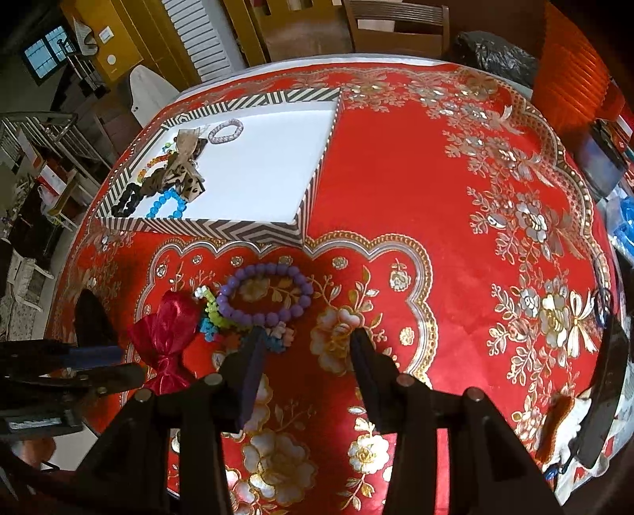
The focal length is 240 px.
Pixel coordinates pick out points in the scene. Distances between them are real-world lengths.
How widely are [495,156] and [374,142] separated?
0.528ft

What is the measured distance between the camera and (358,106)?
11.15 inches

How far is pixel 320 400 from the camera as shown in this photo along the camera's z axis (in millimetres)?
151

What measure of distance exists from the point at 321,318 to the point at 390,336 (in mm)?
52

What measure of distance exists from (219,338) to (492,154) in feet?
1.180

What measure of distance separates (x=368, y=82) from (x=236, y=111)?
0.230 m

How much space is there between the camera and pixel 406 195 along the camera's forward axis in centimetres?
20.5

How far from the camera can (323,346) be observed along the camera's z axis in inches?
6.55

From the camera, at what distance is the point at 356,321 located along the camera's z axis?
6.66 inches

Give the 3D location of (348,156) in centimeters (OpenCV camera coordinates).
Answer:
(4.6, -12.4, 24.0)

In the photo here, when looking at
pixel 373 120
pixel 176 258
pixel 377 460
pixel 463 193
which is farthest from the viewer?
pixel 373 120

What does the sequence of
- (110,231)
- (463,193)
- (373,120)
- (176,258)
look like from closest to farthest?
(463,193) → (176,258) → (373,120) → (110,231)

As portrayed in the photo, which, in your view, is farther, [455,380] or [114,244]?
[114,244]

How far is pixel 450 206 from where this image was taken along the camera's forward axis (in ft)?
0.628

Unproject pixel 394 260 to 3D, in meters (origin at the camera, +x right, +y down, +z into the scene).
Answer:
(0.069, -0.008, 0.182)

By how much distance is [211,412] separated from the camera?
0.063 m

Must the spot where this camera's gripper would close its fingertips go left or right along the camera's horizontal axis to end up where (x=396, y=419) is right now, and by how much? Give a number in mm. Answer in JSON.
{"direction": "right", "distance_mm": 29}

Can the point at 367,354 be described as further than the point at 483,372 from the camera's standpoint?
No

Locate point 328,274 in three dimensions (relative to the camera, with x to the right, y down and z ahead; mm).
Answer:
(17, 3, 188)

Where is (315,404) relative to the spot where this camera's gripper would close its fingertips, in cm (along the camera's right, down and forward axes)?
(0.5, 5.6, 2.1)

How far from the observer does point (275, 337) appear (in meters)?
0.165

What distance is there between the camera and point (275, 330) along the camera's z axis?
167mm

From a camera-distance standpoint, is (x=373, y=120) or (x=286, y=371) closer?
(x=286, y=371)

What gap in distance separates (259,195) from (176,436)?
24.4cm

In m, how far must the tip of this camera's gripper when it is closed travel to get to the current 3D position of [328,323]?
0.046

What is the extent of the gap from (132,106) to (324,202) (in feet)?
3.694

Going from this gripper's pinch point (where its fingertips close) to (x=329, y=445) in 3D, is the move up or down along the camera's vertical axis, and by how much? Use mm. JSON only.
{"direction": "down", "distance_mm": 83}
